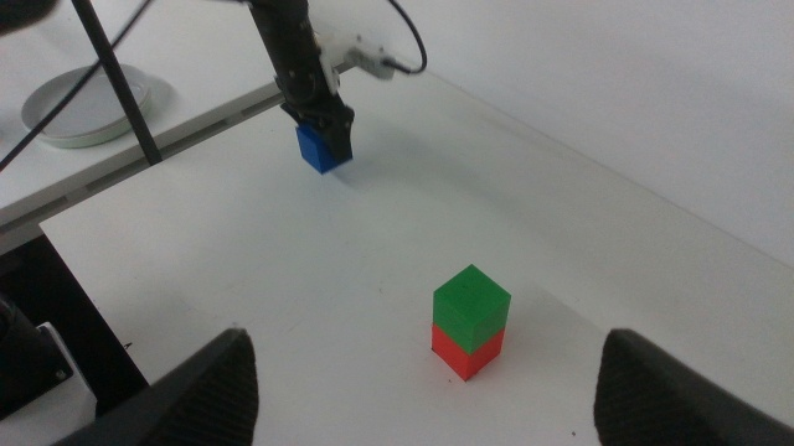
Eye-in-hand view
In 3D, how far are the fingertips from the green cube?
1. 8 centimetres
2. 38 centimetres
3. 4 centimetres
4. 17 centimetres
2
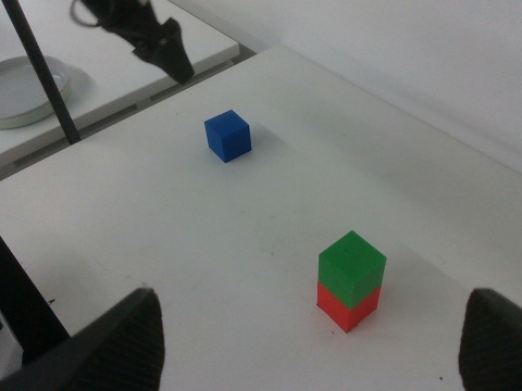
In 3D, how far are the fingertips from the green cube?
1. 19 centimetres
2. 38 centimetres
2
